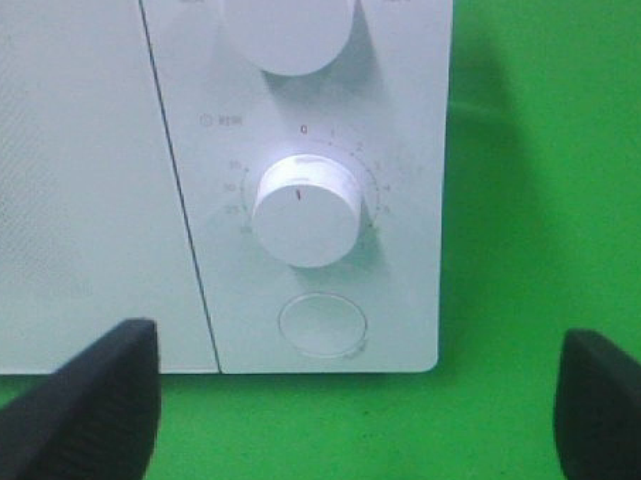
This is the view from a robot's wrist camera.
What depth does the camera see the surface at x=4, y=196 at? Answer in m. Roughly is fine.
The camera is 0.26 metres from the surface at x=4, y=196.
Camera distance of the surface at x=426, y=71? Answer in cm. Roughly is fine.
I'd say 22 centimetres.
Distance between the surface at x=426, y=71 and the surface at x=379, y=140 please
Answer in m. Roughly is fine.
I'd say 0.03 metres.
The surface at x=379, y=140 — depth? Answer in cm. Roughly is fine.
Roughly 23 centimetres from the viewpoint.
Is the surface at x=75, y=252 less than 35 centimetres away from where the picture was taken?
Yes
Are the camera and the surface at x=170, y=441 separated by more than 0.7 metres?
No
